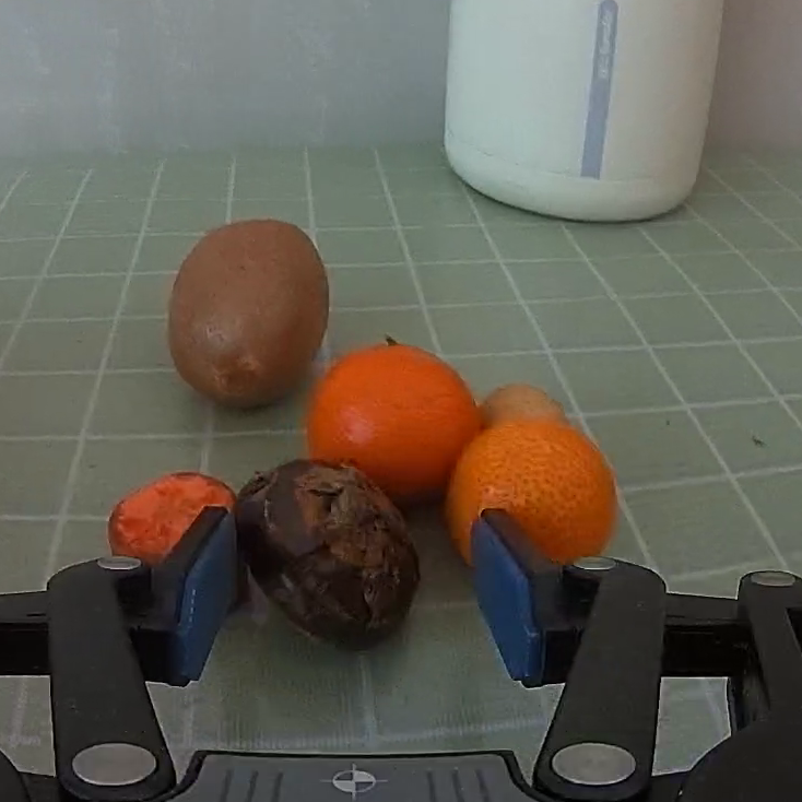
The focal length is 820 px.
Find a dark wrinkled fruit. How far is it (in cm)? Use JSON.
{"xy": [328, 545], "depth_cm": 13.8}
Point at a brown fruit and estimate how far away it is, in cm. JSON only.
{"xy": [248, 309], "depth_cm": 21.4}
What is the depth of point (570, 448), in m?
0.158
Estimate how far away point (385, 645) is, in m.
0.164
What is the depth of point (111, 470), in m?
0.210
